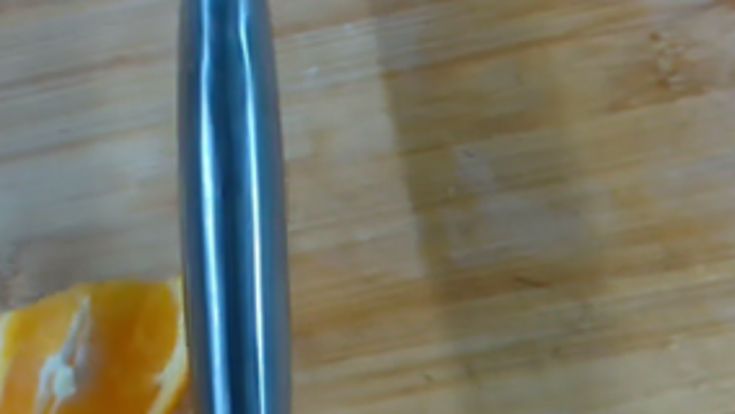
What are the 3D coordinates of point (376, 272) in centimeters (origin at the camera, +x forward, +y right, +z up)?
(30.7, 0.2, -1.7)

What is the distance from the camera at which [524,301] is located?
309 mm

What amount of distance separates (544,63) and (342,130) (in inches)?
2.20

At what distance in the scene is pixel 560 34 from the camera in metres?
0.315

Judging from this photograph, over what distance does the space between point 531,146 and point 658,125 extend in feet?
0.108

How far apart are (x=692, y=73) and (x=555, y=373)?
86 millimetres

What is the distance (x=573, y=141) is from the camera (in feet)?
1.026

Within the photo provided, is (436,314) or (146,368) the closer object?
(146,368)

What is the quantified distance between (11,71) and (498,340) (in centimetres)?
14.8

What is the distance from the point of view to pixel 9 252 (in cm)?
30.2

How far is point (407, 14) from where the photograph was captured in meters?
0.314

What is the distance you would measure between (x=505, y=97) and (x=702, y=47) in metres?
0.052

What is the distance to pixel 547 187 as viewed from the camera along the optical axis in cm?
31.1

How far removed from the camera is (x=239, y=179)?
15.3 cm

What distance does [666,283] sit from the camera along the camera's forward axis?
311 mm

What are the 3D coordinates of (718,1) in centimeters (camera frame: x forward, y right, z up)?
(31.8, 9.1, 5.4)

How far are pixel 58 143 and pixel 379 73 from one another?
0.288 ft

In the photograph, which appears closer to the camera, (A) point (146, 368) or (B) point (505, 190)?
(A) point (146, 368)

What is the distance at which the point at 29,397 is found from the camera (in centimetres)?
26.7

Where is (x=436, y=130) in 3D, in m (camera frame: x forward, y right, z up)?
(0.312, 0.018, 0.020)
